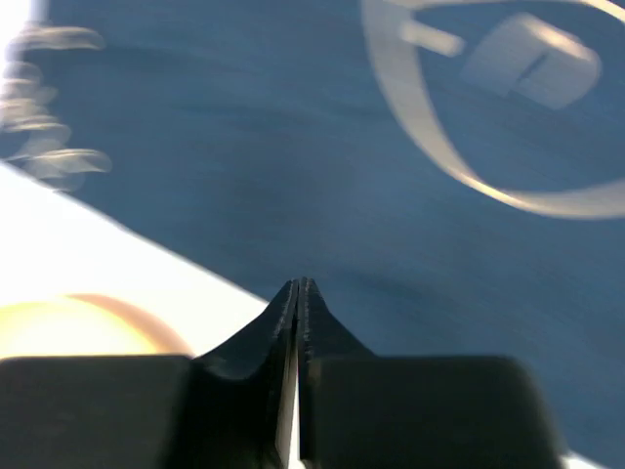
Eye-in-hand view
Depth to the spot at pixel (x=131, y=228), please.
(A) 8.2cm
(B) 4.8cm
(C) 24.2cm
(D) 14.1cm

C

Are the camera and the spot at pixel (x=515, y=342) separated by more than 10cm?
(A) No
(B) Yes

B

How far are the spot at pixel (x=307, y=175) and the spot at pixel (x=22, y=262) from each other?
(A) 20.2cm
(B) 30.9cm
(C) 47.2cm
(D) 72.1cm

A

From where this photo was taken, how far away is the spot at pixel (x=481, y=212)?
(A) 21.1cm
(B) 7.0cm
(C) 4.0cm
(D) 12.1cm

A

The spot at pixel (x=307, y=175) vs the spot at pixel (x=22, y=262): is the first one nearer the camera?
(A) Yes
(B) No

A

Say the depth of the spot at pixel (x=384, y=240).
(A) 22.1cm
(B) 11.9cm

A

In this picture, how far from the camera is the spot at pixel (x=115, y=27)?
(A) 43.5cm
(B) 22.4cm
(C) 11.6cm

B

